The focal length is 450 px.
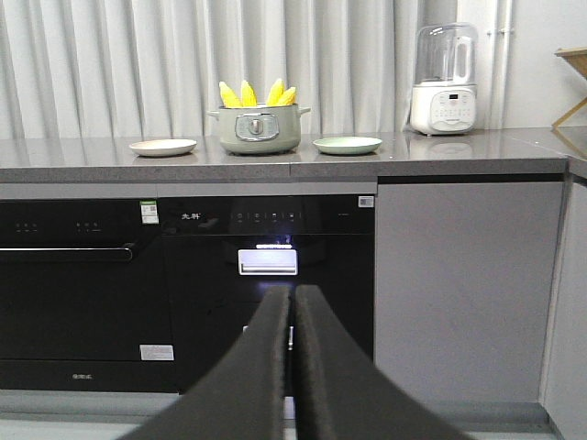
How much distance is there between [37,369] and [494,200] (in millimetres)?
1426

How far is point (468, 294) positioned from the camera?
1.25m

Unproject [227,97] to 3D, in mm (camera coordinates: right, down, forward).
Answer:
(-196, -324, 1363)

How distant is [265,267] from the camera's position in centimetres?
127.6

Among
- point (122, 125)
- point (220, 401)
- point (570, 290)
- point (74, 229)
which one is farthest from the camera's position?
point (122, 125)

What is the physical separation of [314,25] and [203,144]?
59.7 centimetres

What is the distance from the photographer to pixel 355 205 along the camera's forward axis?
121.0 centimetres

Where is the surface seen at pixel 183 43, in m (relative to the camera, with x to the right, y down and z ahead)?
(-0.415, -0.615, 1.732)

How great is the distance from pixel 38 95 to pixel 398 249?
155.7cm

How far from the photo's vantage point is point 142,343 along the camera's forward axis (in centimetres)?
136.6

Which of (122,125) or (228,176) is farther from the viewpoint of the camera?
(122,125)

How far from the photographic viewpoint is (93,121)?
72.83 inches

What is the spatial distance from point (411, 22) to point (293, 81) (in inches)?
18.56

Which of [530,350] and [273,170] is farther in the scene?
[530,350]

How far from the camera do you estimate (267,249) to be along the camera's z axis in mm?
1262

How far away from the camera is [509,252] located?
121.2 centimetres

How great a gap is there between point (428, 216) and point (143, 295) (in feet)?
2.73

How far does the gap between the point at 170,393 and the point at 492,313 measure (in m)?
0.98

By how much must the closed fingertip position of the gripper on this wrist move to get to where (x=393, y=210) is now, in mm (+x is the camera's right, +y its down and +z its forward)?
(265, -18, 1082)

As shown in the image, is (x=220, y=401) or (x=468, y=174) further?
(x=468, y=174)

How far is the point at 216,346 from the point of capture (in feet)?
4.45

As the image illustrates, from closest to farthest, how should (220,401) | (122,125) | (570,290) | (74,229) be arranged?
(220,401) < (570,290) < (74,229) < (122,125)

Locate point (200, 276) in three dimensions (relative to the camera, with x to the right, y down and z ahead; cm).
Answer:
(-26.5, 20.1, 129.6)

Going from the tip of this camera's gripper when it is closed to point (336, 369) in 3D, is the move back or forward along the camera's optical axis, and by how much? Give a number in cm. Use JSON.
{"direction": "back", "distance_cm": 4.3}

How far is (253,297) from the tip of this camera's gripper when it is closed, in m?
1.21

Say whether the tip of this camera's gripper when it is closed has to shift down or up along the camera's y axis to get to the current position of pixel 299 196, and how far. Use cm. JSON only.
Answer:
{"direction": "up", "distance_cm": 5.4}

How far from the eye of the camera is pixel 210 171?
1199 millimetres
